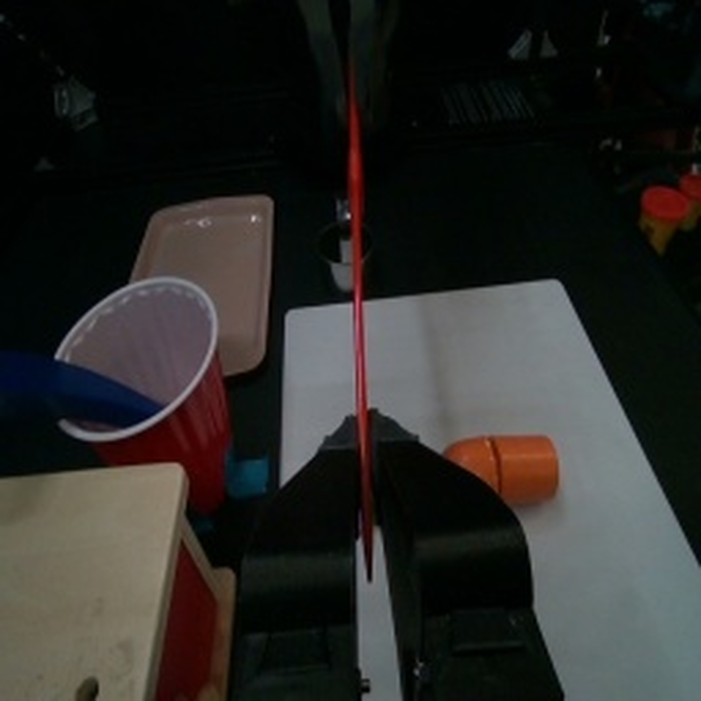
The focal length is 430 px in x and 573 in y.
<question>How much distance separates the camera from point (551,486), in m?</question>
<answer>0.280 m</answer>
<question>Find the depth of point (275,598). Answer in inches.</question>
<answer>2.8 in</answer>
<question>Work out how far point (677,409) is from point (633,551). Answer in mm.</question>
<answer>114 mm</answer>
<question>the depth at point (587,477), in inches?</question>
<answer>12.1 in</answer>
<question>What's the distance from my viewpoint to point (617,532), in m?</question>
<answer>0.285 m</answer>
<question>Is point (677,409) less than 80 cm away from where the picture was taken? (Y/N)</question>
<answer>Y</answer>
